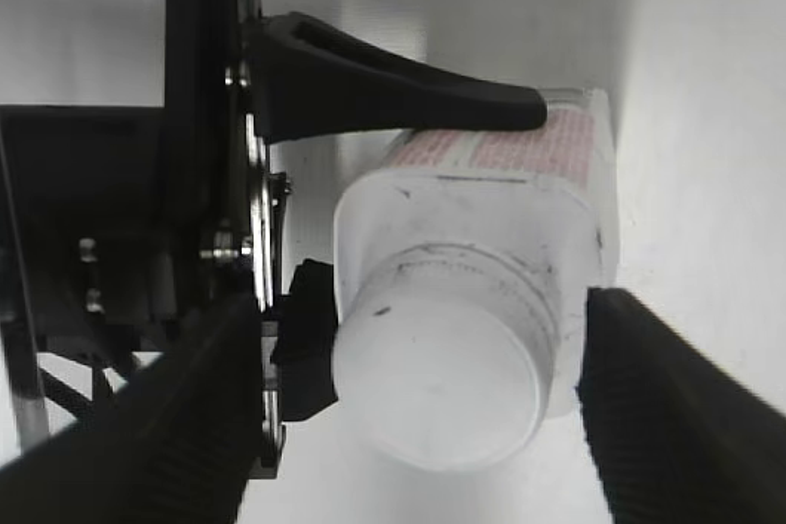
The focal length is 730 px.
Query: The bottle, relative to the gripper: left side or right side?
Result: right
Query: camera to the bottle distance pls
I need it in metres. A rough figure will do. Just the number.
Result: 0.14
